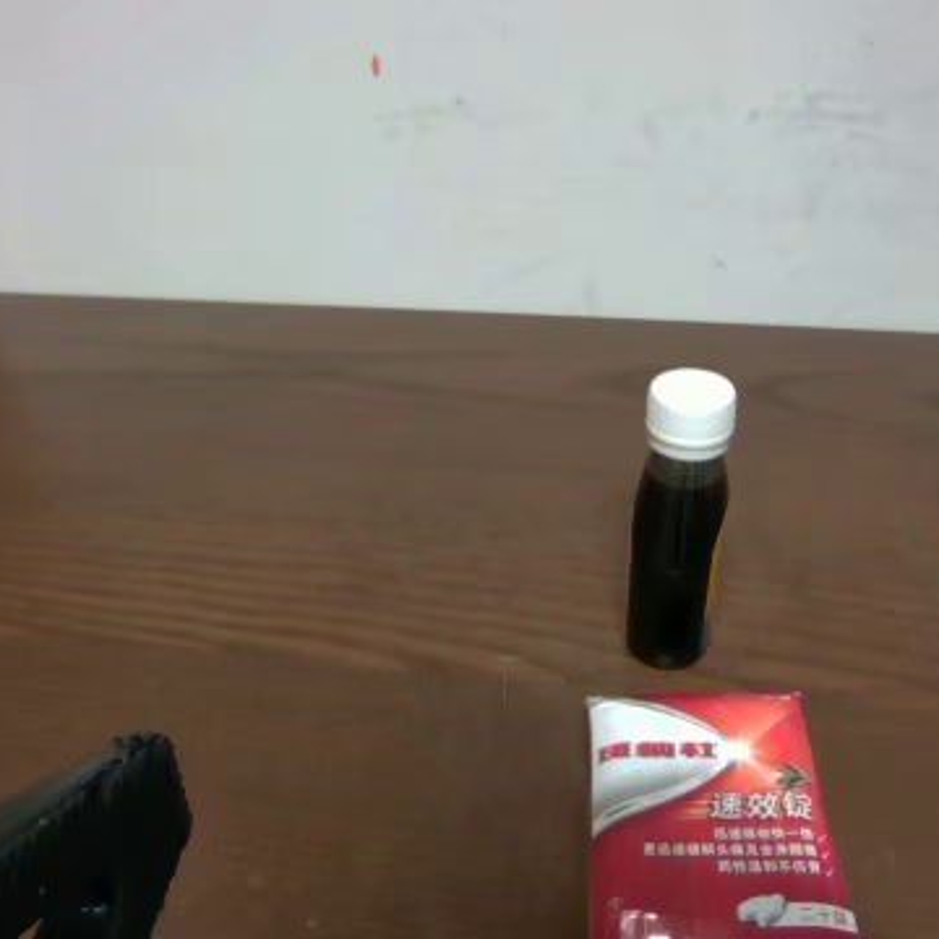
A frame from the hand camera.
**Question:** If the photo is revealed on screen with an upward wipe, which of the red packet near (718, 809) or the white cap near (689, 410) shows up first?
**Answer:** the red packet

**Question:** Someone sees this photo reflected in a mirror. Which half, left or right, should they look at to find the red packet near (718, 809)?
**Answer:** left

